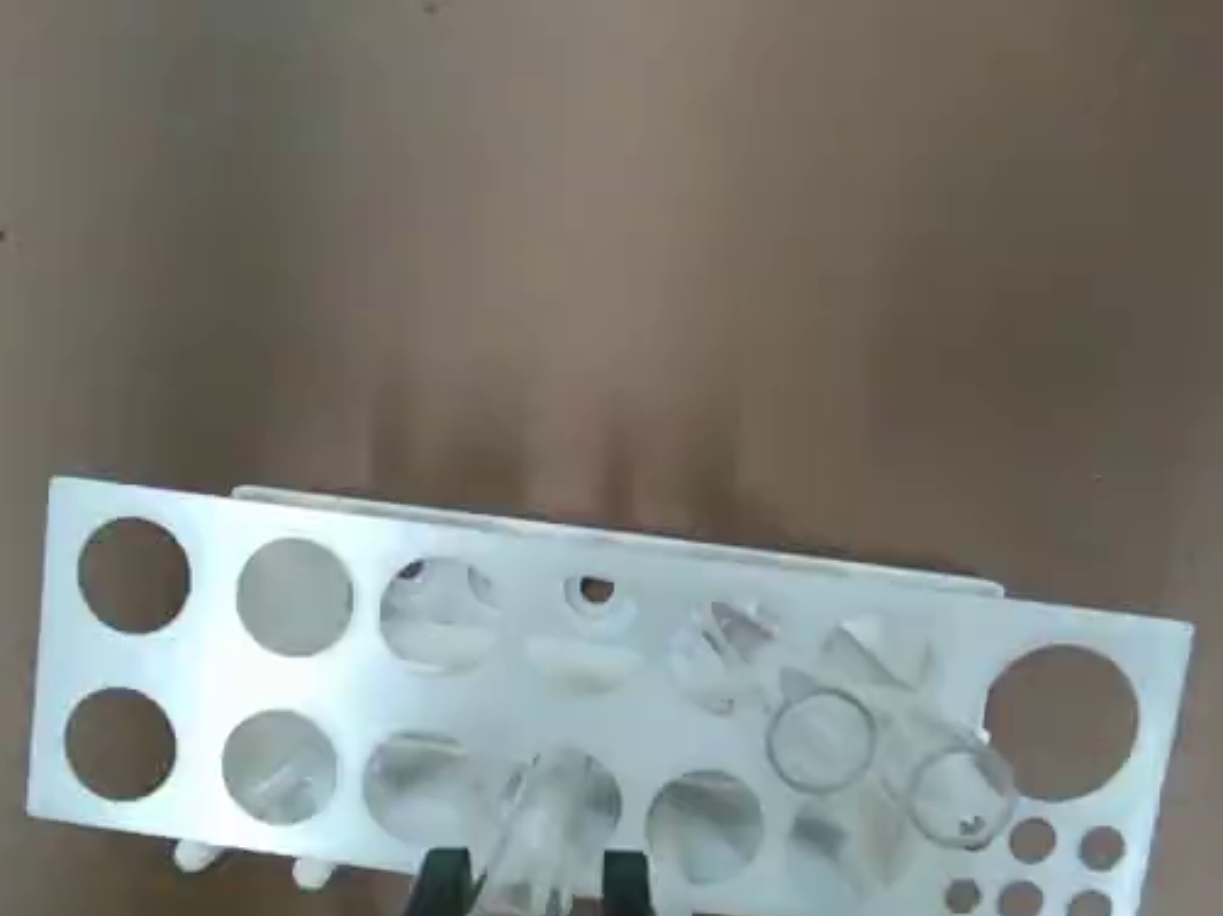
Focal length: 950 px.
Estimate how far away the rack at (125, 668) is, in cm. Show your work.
Real size ≈ 22.0 cm
Opposite edges: (39, 653), (1158, 801)
Size in the image = √((1158 - 39)² + (801 - 653)²) = 1129 px
Depth = focal length · real size / size in the image = 950 · 22.0 / 1129 = 18.5 cm
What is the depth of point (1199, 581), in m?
0.271
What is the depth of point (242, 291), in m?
0.271
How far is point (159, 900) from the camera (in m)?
0.291
